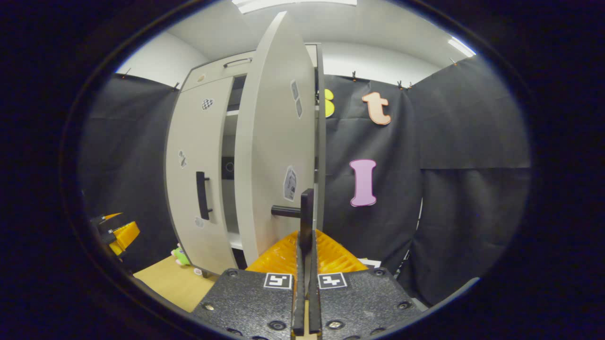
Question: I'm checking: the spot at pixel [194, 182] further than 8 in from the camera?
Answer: Yep.

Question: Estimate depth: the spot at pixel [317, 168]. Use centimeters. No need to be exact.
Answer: 33 cm, roughly.

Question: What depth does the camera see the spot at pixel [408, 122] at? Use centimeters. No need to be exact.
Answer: I'd say 83 cm.

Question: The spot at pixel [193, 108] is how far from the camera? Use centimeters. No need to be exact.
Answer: Close to 35 cm.

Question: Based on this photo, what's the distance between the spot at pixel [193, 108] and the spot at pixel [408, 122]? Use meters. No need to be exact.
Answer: That's roughly 1.22 m.

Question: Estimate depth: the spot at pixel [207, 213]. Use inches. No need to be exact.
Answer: 13 in, roughly.

